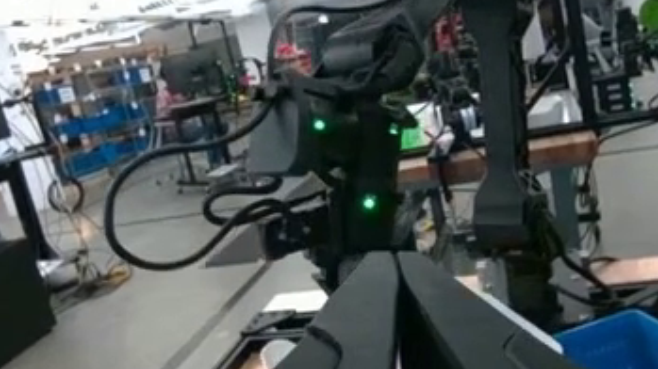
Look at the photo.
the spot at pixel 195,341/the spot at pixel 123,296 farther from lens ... spot at pixel 123,296
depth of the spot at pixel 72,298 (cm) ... 387
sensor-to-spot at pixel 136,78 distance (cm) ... 544
